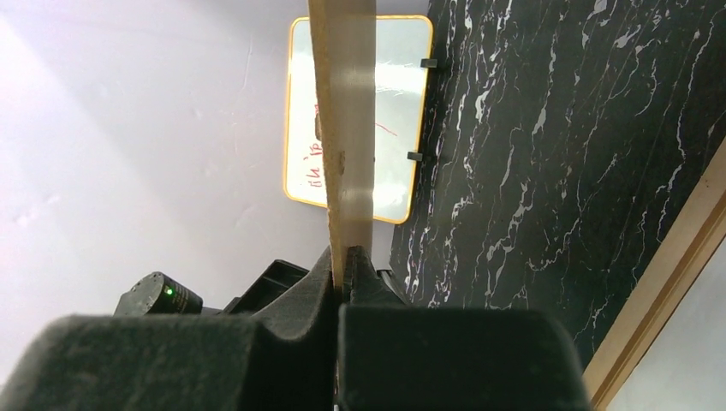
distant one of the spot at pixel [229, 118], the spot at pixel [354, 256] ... the spot at pixel [229, 118]
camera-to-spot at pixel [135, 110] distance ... 68 cm
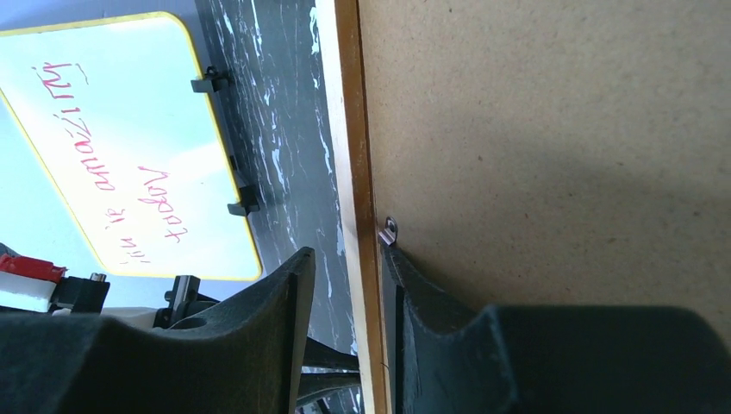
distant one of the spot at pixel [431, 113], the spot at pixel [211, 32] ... the spot at pixel [211, 32]
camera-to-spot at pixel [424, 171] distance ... 12 cm
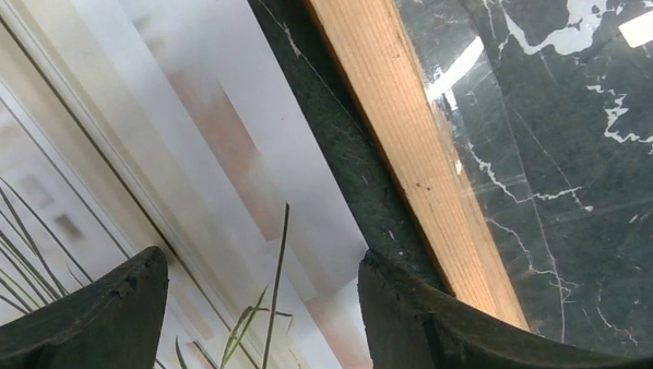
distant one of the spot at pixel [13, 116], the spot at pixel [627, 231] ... the spot at pixel [627, 231]
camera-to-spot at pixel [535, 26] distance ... 14 cm
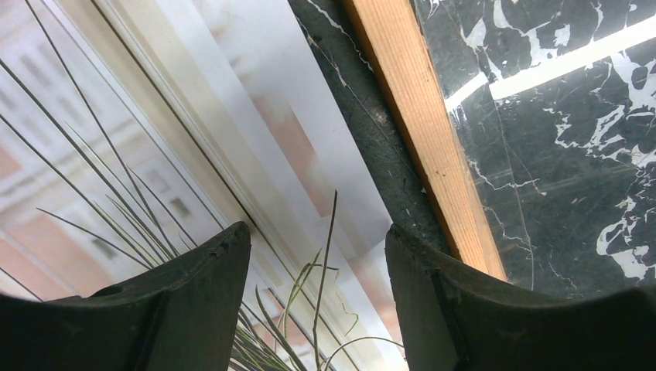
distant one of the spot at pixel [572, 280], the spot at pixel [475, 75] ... the spot at pixel [572, 280]
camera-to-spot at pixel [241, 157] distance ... 13 cm
